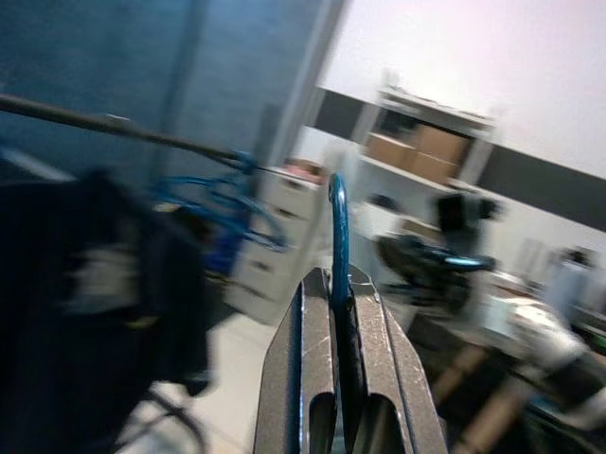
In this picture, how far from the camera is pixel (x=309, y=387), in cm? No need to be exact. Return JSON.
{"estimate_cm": 7}
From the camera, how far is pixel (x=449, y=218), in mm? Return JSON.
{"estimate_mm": 383}
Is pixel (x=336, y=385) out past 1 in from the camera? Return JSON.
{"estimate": true}
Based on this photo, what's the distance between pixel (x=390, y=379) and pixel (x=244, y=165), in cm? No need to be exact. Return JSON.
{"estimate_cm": 75}
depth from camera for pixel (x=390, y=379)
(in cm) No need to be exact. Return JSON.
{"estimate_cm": 7}
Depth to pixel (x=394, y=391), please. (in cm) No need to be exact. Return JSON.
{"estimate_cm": 6}
